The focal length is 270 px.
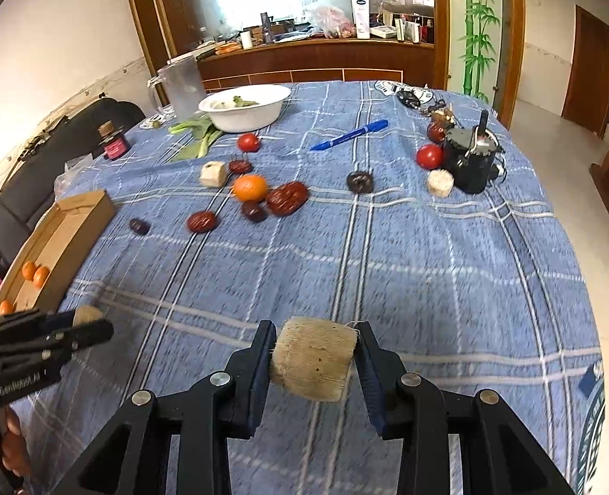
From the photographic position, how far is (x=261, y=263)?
22.0cm

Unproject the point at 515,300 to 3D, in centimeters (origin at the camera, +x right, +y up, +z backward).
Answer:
(16.0, -3.9, -15.4)

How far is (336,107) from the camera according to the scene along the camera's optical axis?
0.417 meters

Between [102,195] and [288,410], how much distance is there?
0.355 meters

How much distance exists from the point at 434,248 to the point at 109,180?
492mm

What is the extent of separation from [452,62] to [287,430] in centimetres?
110.1

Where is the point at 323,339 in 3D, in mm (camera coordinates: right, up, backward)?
(7, -34, -95)

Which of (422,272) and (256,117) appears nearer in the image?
(422,272)

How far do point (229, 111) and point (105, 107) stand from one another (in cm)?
127.2

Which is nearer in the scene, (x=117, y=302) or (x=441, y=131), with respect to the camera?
(x=117, y=302)

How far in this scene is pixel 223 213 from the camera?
27.2 centimetres

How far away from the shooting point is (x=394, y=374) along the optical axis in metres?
0.076

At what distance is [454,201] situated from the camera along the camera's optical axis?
23.3 centimetres

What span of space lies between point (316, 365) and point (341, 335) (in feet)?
0.050

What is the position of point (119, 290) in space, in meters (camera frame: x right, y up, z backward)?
(-0.189, -0.041, -0.224)

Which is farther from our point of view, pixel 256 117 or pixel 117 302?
pixel 256 117

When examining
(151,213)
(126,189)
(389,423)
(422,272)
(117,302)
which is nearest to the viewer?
(389,423)

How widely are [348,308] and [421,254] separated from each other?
0.249ft

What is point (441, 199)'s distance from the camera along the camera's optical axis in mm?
239

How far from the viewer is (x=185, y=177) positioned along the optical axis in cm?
33.8

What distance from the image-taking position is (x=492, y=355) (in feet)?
0.434

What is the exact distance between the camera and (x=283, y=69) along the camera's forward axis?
2.765ft

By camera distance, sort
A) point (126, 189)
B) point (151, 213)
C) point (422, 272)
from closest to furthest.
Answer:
point (422, 272)
point (151, 213)
point (126, 189)
